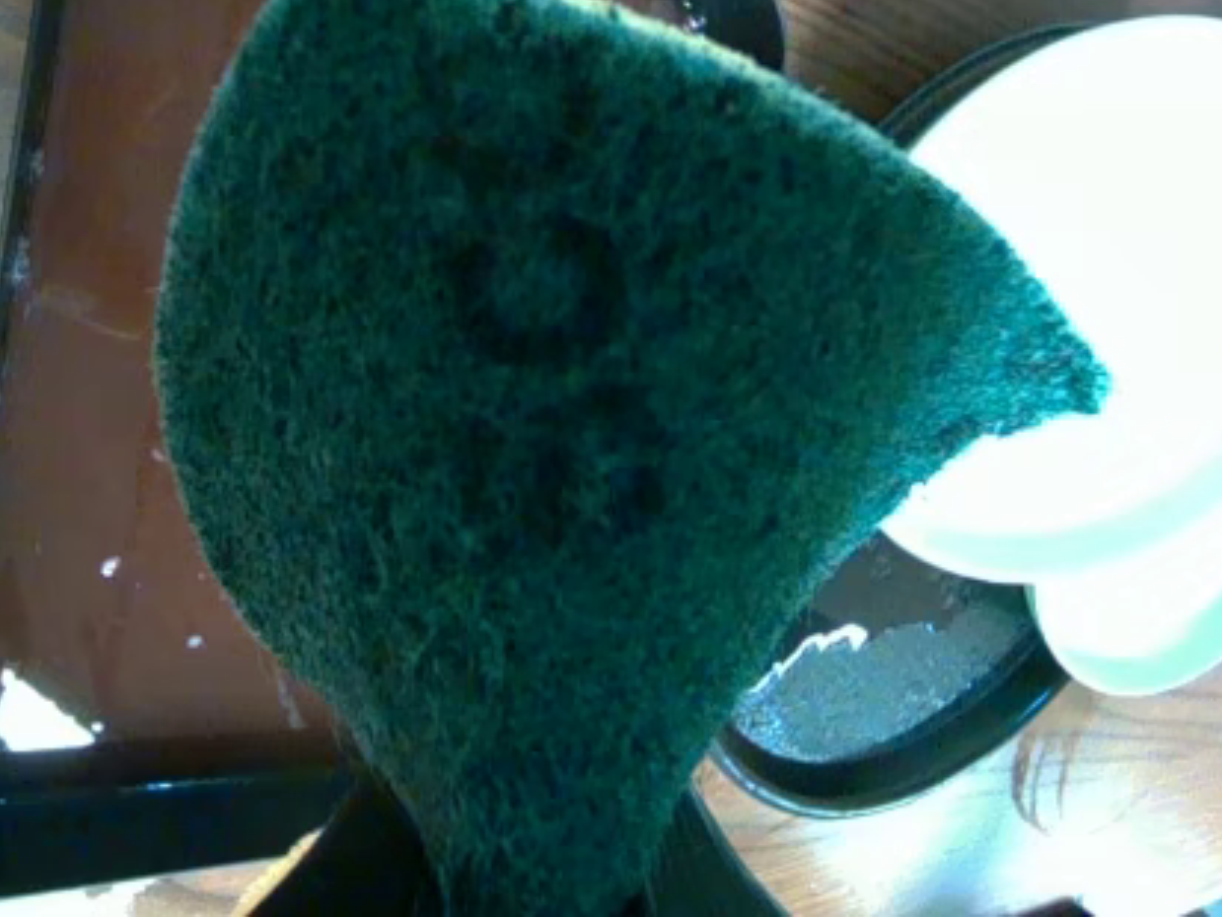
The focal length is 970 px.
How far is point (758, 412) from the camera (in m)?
0.065
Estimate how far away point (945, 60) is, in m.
0.362
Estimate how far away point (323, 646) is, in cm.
7.1
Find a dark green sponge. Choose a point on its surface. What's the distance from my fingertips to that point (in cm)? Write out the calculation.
Where the fingertips would meet: at (512, 726), depth ≈ 9.5 cm
Dark green sponge: at (596, 323), depth ≈ 6.3 cm
Forward = object depth − fingertip depth = 6.3 − 9.5 = -3.2 cm
Right of the fingertips ≈ 0.6 cm
Down from the fingertips ≈ -3.8 cm
Straight-line distance = √(forward² + right² + down²) = √((-3.2)² + 0.6² + (-3.8)²) = 5.0 cm
